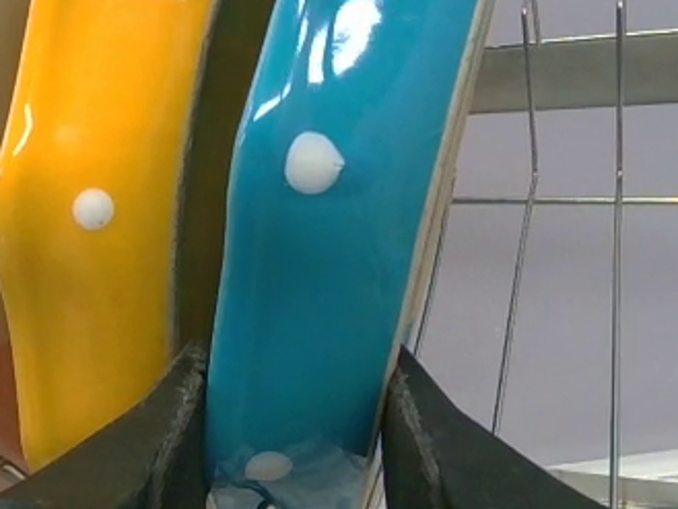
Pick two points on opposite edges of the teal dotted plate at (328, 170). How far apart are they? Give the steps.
Real span ≈ 2.7 cm
Edges: (244, 114), (450, 164)
Span in pixels = √((450 - 244)² + (164 - 114)²) = 212 px
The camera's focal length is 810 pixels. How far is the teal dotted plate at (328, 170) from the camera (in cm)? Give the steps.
Depth = focal length × real span / span in pixels = 810 × 2.7 / 212 = 10.3 cm
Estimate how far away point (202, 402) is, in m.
0.120
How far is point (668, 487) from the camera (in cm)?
54.3
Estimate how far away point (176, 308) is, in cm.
12.6
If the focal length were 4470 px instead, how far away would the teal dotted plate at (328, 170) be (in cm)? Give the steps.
Depth = focal length × real span / span in pixels = 4470 × 2.7 / 212 = 56.9 cm
